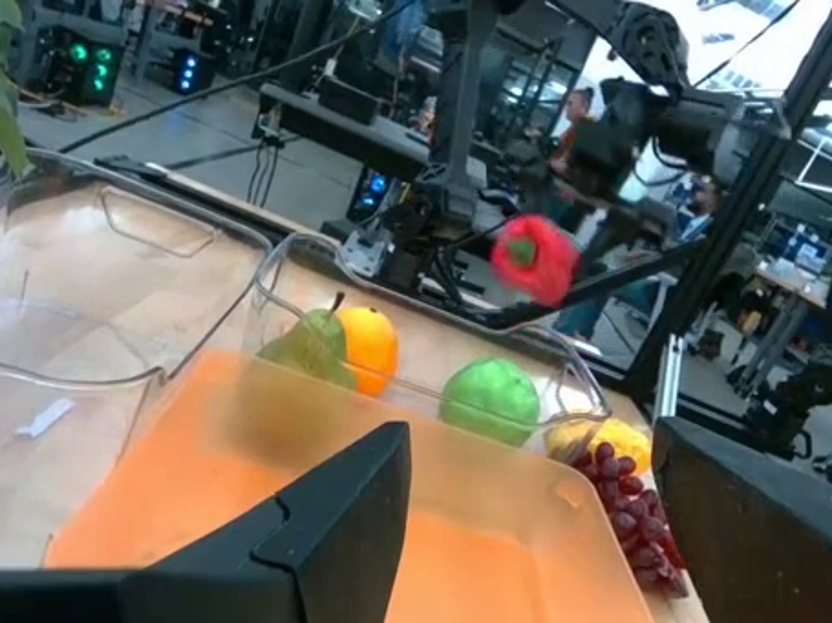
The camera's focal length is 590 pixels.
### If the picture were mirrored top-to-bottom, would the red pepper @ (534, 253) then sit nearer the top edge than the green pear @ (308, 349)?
no

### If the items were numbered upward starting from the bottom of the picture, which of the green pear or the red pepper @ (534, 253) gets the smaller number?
the green pear

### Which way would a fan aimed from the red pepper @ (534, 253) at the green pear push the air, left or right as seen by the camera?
left

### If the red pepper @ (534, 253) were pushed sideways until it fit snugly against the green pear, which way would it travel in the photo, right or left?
left

